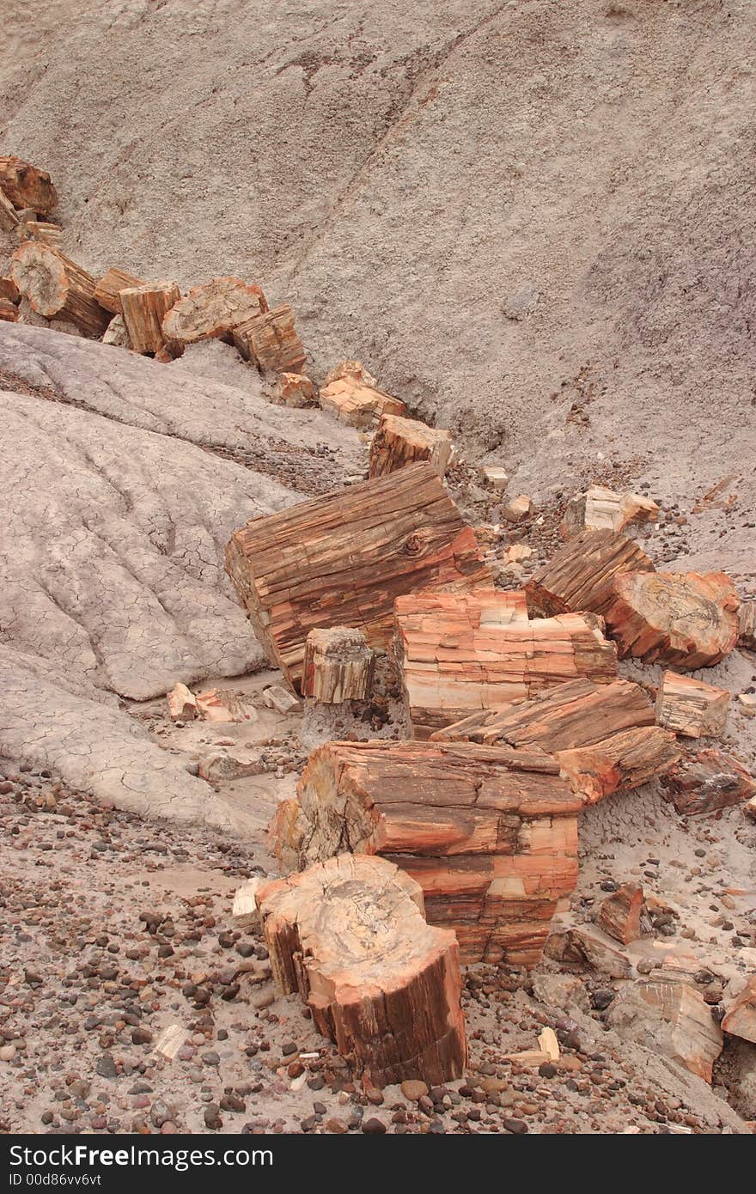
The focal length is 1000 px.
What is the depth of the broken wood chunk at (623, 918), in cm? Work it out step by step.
Opposite edges: (624, 884), (624, 945)
True size: about 29.8 cm
Size in the image = 945 - 884 = 61 px
Depth = focal length * true size / size in the image = 1000 * 29.8 / 61 = 488.5 cm
